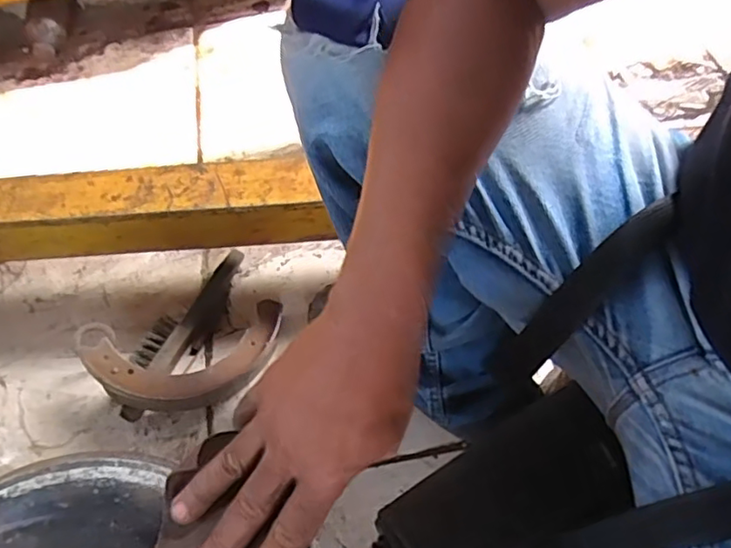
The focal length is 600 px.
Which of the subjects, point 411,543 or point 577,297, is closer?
point 577,297

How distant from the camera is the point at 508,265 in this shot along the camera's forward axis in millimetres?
381

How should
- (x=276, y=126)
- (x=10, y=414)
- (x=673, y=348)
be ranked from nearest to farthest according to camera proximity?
1. (x=673, y=348)
2. (x=10, y=414)
3. (x=276, y=126)

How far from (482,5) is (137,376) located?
21.11 inches

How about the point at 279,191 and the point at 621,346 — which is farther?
the point at 279,191

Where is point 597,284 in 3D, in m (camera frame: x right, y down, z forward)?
(0.139, 0.006, 0.359)

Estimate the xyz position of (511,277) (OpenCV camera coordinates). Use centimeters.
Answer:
(9.4, 0.3, 38.6)

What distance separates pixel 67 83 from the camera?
39.25 inches

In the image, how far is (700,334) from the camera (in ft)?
1.148

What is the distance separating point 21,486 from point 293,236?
1.246 ft

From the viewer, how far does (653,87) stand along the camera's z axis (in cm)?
90.7

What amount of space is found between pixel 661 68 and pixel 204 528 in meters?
0.923

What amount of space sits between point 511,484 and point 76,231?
509 mm

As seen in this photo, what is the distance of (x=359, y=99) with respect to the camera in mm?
392

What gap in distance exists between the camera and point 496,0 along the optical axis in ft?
1.023

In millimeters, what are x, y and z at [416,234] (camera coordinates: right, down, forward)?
(26, -20, 305)

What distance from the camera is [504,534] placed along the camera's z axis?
1.436ft

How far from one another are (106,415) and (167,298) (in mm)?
161

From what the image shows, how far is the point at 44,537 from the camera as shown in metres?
0.353

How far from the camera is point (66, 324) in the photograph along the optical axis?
0.752 metres

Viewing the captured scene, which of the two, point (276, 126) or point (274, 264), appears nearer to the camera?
point (274, 264)

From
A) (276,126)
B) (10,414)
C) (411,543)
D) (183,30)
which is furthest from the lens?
(183,30)

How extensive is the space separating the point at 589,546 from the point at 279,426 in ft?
0.664
